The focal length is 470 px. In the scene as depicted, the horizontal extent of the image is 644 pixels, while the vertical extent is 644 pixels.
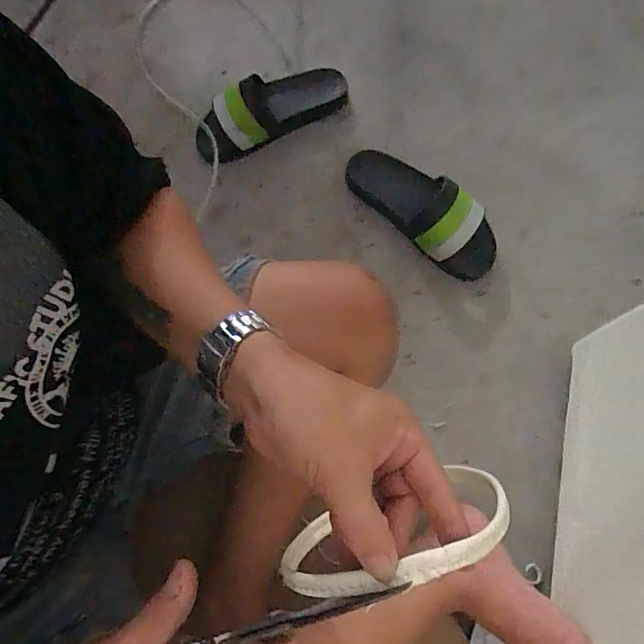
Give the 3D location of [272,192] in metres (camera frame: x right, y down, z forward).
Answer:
(-0.076, -0.199, 0.732)

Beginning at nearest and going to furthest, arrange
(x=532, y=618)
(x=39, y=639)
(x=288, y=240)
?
(x=39, y=639), (x=532, y=618), (x=288, y=240)

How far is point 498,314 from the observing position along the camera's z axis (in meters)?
0.665

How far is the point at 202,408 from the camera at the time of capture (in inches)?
20.10

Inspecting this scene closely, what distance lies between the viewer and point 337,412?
25.8 centimetres

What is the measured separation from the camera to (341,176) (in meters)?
0.726

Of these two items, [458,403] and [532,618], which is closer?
[532,618]

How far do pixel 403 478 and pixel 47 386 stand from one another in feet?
0.716

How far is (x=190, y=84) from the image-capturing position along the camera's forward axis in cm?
88.5

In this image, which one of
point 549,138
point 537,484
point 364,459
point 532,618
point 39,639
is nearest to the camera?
point 364,459

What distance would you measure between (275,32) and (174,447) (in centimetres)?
70.8

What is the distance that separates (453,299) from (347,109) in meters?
0.355

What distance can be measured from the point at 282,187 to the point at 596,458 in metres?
0.546

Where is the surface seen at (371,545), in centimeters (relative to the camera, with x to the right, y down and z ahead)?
(2.6, 11.8, 25.0)

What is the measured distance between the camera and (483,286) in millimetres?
676

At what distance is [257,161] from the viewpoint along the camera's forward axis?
29.42 inches

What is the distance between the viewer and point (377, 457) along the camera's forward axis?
25.8cm

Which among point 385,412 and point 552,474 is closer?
point 385,412

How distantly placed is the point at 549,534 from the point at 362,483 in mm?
435

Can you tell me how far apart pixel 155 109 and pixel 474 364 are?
0.621 meters

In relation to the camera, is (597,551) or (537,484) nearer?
(597,551)

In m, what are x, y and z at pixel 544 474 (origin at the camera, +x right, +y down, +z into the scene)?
(0.279, 0.190, 0.594)

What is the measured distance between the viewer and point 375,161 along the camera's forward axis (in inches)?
28.02
